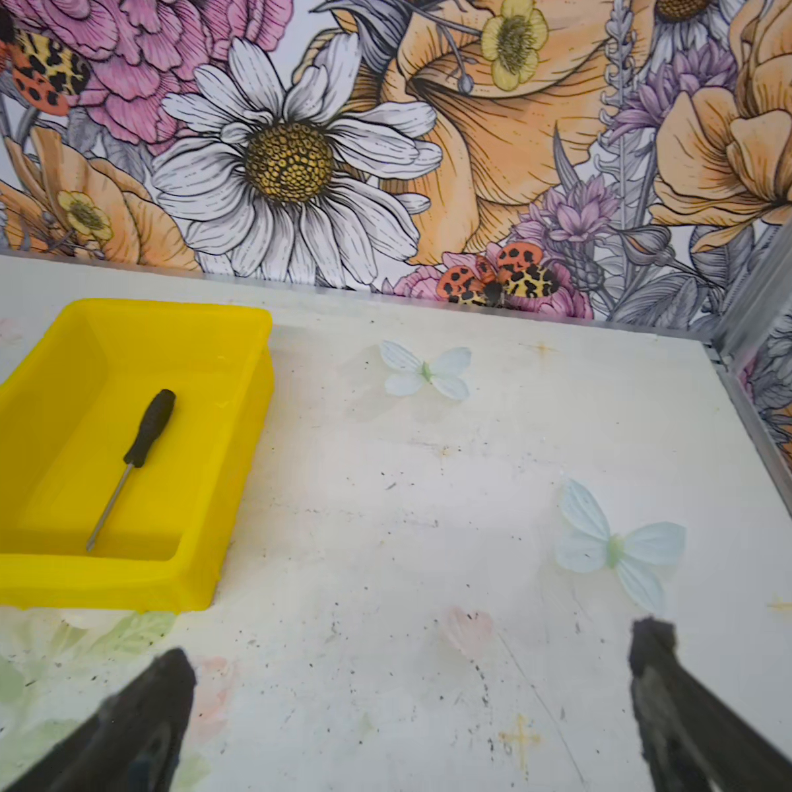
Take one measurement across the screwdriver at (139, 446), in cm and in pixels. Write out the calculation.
Physical size: about 12.6 cm
Edge pixels: (93, 530), (170, 391)
Apparent size = sqrt((170 - 93)^2 + (530 - 391)^2) = 159 px
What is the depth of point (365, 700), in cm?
28.0
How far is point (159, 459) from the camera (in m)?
0.380
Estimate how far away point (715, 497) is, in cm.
39.7
